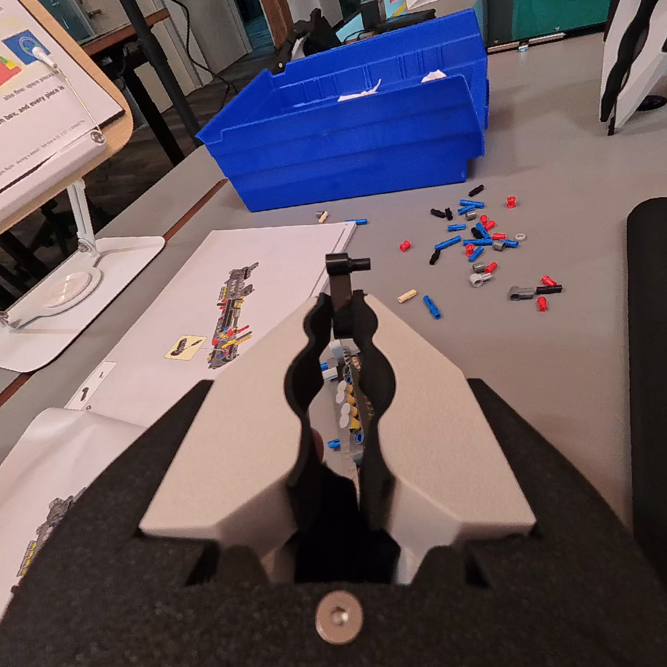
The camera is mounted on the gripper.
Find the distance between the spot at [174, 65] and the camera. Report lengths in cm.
451 centimetres
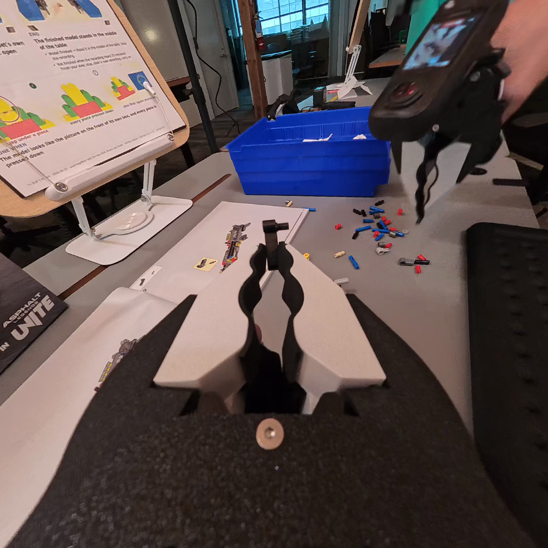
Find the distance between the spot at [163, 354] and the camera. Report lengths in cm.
7 centimetres
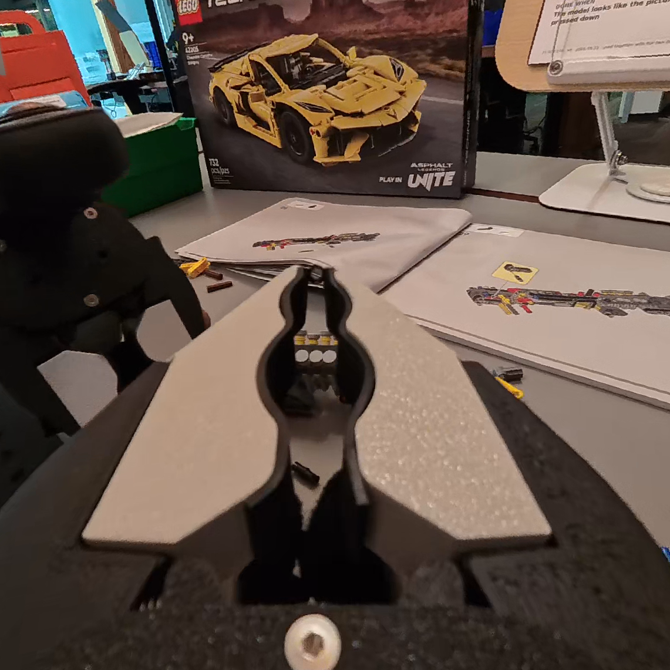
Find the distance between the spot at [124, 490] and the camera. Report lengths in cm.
7 centimetres
